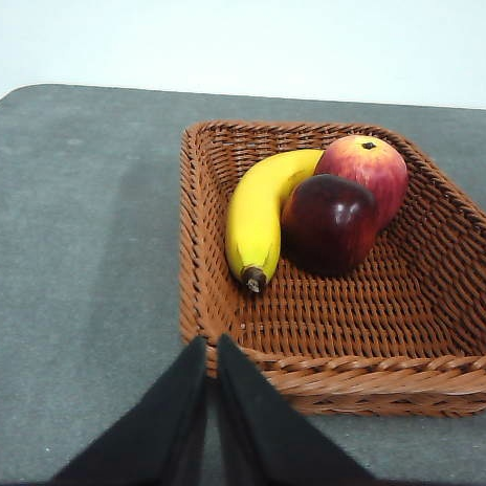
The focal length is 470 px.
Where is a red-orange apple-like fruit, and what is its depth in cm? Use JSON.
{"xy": [328, 214], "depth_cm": 29.9}
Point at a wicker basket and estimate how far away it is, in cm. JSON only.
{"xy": [428, 331], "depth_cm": 28.8}
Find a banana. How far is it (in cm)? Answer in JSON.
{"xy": [265, 186], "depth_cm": 34.5}
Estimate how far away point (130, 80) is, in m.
0.694
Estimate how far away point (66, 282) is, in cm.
32.7
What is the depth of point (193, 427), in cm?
9.5
